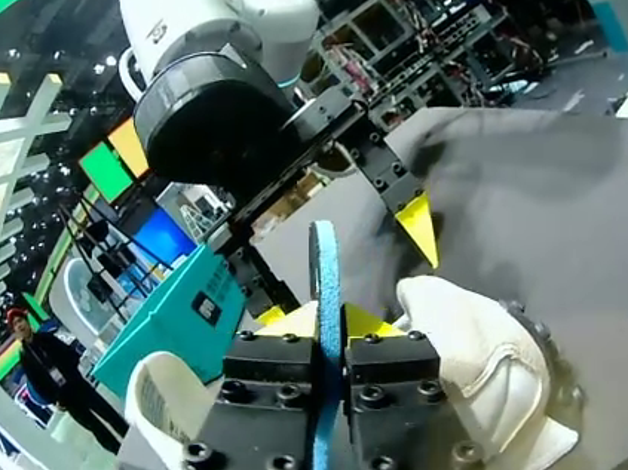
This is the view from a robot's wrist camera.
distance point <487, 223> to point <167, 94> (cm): 29.3
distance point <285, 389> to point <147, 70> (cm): 22.5
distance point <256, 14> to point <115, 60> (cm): 661.7
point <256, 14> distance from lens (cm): 24.1
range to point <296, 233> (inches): 30.8
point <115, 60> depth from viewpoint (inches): 179.9
